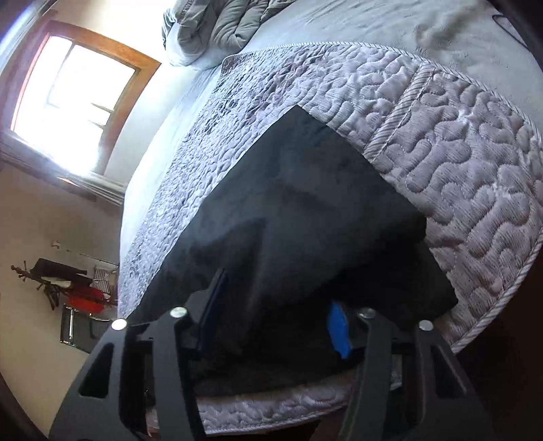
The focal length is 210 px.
Q: nearer the camera? the point at (123, 183) or the point at (255, 73)
A: The point at (255, 73).
Q: nearer the camera? the point at (119, 199) or the point at (277, 344)
A: The point at (277, 344).
Q: nearer the camera? the point at (325, 140) or the point at (374, 357)
A: The point at (374, 357).
Q: How far is the point at (446, 260) from where the picture was taken?
A: About 3.8 inches.
